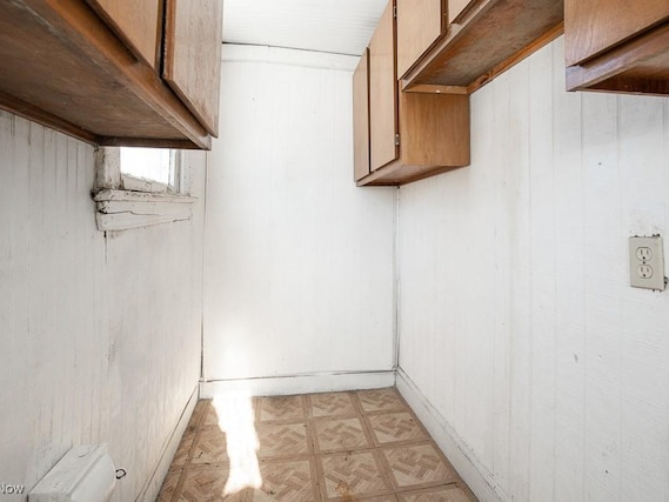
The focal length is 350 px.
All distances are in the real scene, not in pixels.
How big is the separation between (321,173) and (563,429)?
2038mm

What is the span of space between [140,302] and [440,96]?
153 cm

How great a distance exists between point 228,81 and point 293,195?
0.91 metres

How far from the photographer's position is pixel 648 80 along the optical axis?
0.65 m

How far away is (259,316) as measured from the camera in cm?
252

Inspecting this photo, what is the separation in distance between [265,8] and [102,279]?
6.03 ft

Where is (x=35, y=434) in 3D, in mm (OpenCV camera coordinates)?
(-664, 408, 776)

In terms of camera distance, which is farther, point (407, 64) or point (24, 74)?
point (407, 64)

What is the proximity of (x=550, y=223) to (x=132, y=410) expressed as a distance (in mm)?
1604

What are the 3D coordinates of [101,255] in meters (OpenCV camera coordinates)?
(-0.72, 0.01, 1.07)

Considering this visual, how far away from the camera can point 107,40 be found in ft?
1.60

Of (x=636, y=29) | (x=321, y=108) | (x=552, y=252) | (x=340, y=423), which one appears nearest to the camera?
(x=636, y=29)

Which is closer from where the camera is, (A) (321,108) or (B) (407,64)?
(B) (407,64)

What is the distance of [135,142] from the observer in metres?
1.04

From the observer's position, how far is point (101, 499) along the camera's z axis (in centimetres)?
84

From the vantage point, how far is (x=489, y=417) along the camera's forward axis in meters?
1.47

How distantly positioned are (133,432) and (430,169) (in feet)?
5.68

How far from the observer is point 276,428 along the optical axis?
6.86ft

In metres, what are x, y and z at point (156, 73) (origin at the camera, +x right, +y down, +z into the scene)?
(-0.33, -0.33, 0.65)

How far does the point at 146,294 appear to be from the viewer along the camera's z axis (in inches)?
56.3

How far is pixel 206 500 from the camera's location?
154 cm

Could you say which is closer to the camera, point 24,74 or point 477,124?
point 24,74

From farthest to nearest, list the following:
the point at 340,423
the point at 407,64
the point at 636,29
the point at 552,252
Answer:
the point at 340,423
the point at 407,64
the point at 552,252
the point at 636,29
